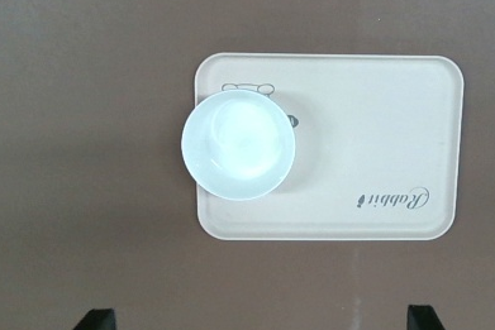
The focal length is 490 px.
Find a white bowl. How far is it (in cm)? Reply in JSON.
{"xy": [238, 149], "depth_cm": 55.3}
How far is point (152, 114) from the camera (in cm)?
56.2
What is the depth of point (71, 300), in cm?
59.5
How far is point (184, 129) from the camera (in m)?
0.510
